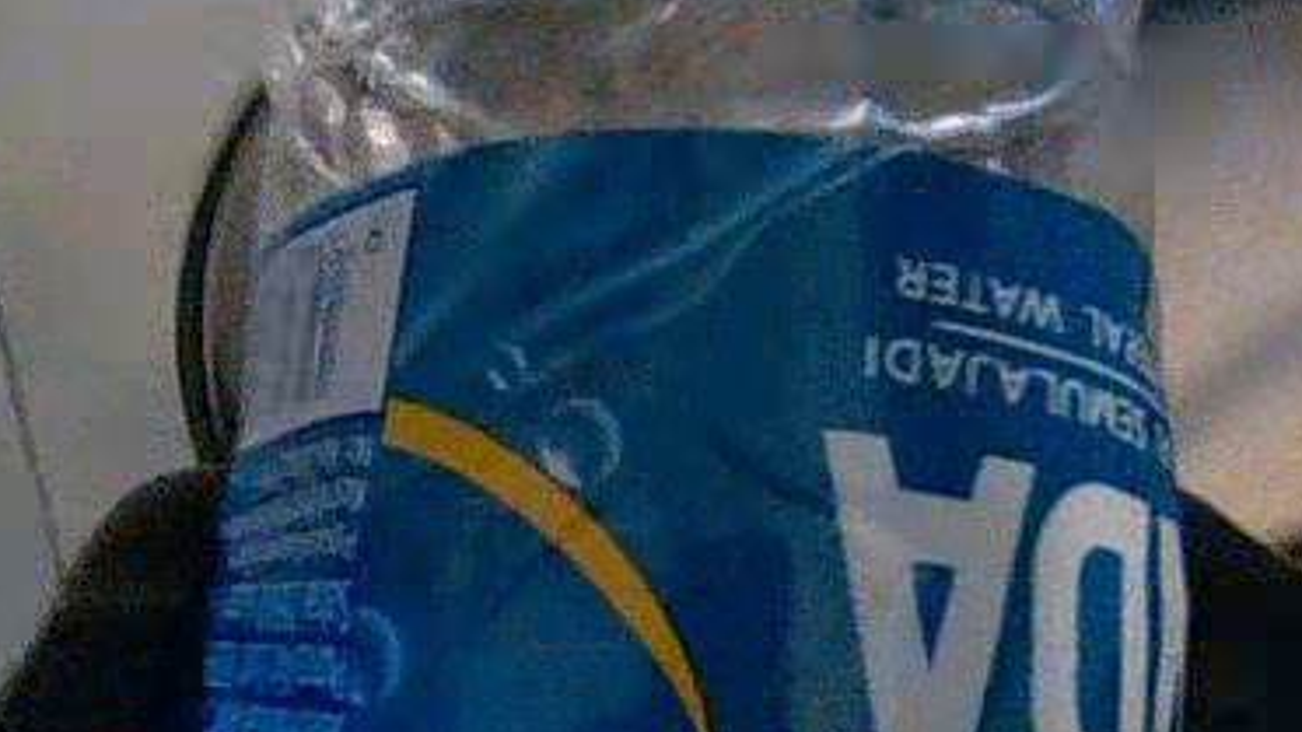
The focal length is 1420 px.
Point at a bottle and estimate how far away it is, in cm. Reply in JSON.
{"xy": [698, 653], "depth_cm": 5.9}
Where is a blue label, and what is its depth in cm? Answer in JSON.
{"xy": [705, 555], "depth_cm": 5.9}
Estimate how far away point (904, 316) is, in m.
0.061
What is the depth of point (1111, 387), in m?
0.065
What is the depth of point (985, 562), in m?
0.060
